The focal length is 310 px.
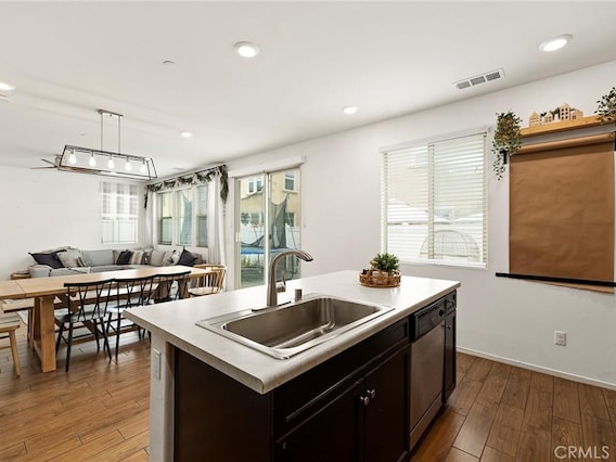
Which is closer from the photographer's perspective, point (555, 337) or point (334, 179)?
point (555, 337)

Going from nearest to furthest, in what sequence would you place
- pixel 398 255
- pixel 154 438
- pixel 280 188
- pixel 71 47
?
pixel 154 438 < pixel 71 47 < pixel 398 255 < pixel 280 188

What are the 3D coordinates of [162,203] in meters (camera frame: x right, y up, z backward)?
(-3.81, 0.72, -8.01)

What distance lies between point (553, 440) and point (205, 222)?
248 inches

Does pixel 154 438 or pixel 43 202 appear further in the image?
pixel 43 202

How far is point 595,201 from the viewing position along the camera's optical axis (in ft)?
8.18

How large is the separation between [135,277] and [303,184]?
2.59m

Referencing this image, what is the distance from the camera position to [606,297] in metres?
2.47

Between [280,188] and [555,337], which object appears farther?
[280,188]

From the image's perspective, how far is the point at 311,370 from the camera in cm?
105

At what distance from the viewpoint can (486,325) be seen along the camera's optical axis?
10.1 feet

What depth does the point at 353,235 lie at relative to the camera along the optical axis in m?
4.12

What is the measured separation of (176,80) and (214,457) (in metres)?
2.91

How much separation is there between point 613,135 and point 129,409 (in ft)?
14.0

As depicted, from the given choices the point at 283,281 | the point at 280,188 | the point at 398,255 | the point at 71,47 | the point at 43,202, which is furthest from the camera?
the point at 43,202

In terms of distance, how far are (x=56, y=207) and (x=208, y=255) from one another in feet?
12.2

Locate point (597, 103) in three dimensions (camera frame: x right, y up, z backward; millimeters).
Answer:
(2392, 1054, -2508)

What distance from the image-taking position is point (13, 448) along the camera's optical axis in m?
1.84

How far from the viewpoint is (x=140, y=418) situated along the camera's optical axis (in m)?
2.14

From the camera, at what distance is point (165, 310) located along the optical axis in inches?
61.3

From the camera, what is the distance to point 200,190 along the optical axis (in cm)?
680

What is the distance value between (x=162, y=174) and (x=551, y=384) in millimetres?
7749

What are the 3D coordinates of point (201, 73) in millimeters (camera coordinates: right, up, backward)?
(-930, 1376, -2669)
